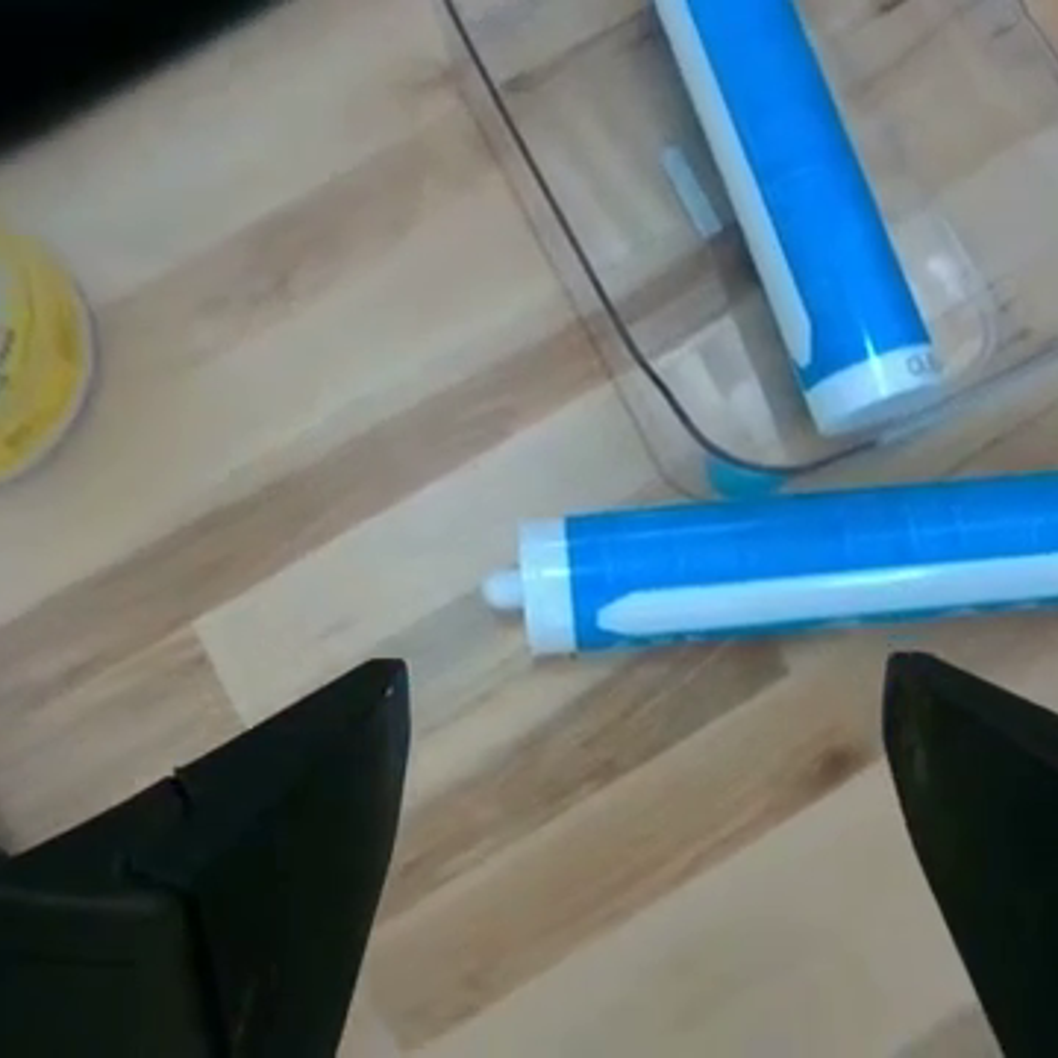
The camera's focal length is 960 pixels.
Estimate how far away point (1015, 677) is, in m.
0.36
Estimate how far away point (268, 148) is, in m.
0.39
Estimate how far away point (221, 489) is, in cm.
36.9
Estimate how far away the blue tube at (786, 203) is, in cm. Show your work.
Actual size ≈ 4.6 cm
Edges: (743, 221), (863, 173)
Size in pixels = √((863 - 743)² + (221 - 173)²) = 129 px
Distance = focal length × actual size / size in pixels = 960 × 4.6 / 129 = 34.2 cm
